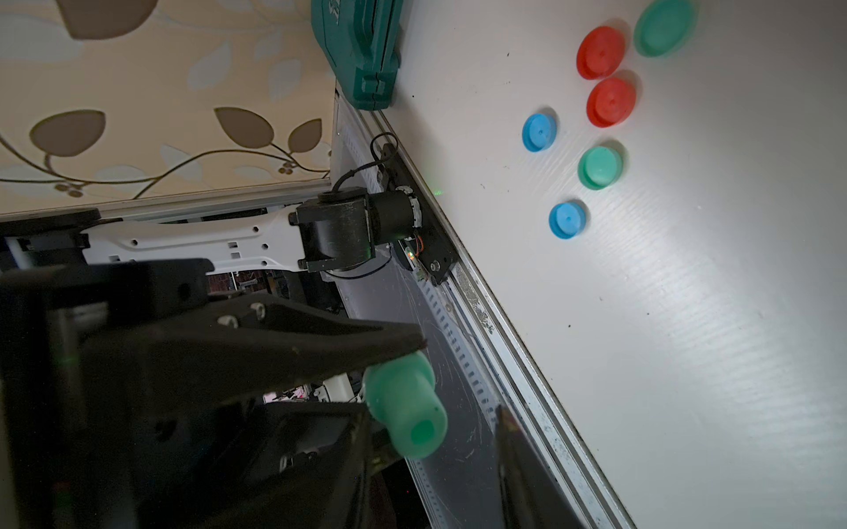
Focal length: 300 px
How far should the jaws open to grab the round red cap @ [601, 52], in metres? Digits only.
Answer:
0.027
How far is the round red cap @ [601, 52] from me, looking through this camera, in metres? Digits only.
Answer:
0.177
